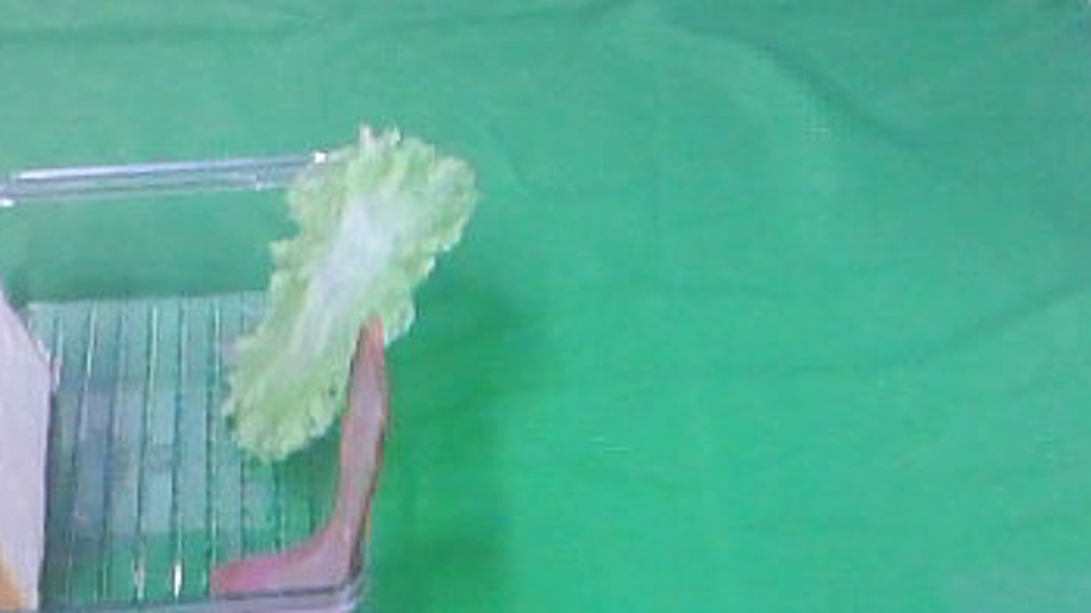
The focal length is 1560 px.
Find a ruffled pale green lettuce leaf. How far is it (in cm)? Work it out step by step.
Location: (386, 201)
Endpoints: (241, 446), (415, 142)
Apparent size = sqrt((415 - 241)**2 + (446 - 142)**2) = 350 px
True size ~ 11.2 cm
Distance = focal length * true size / apparent size = 1560 * 11.2 / 350 = 49.9 cm
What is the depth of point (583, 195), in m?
0.60
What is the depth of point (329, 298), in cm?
48.7
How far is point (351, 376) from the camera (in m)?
0.43
